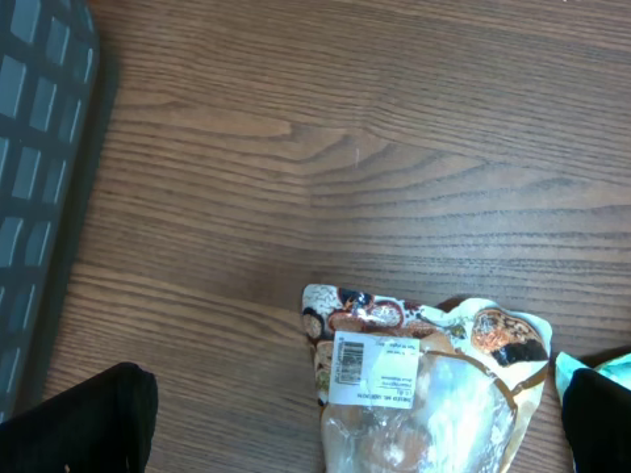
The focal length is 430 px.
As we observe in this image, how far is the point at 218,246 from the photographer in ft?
0.95

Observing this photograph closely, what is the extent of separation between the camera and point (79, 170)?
29.9 cm

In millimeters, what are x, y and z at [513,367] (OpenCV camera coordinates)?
(118, 78, 244)

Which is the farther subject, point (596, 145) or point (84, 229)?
point (84, 229)

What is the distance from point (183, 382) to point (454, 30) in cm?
29.4

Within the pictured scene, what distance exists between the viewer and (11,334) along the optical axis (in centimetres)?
24.1

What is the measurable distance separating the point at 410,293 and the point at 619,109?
181 millimetres

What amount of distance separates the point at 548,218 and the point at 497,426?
13.2 centimetres

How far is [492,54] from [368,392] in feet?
0.75

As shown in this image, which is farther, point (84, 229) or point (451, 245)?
point (84, 229)

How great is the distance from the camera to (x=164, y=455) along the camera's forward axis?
0.936ft

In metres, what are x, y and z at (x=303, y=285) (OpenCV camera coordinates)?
(-0.007, 0.032, 0.279)

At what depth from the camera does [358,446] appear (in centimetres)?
23.2

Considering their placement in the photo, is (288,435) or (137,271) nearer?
(288,435)

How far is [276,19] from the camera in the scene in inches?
11.56

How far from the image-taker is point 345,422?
0.23m

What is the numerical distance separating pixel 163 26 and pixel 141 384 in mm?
280

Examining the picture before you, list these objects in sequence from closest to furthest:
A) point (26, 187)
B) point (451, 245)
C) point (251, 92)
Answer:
point (26, 187)
point (451, 245)
point (251, 92)

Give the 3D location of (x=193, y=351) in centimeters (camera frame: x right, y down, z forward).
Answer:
(-7.9, 7.5, 28.7)

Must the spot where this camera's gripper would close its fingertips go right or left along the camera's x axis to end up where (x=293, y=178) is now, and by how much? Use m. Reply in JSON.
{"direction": "left", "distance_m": 0.022}

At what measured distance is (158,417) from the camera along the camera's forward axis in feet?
0.94

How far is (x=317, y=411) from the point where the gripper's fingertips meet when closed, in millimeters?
194

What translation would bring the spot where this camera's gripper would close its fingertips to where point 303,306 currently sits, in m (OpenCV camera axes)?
(-0.015, 0.009, 0.168)

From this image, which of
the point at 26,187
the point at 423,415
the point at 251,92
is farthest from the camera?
the point at 251,92

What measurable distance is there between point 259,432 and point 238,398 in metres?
0.03

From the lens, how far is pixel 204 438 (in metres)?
0.28

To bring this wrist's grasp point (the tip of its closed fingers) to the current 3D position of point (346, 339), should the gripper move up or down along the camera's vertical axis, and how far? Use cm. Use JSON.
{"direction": "down", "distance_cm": 2.5}
